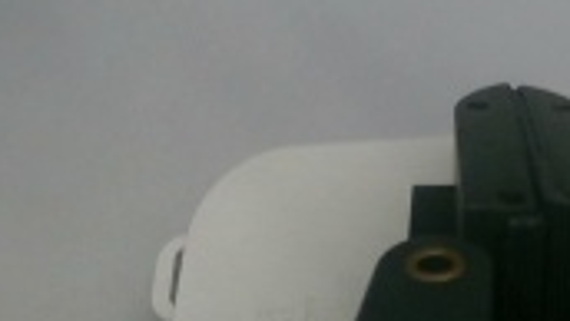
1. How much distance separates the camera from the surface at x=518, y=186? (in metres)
0.075 metres
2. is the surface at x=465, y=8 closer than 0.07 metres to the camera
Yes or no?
no
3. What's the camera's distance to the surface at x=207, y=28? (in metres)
0.177 metres
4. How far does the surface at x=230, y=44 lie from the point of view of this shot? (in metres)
0.173 metres
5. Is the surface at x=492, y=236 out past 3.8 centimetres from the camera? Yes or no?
yes
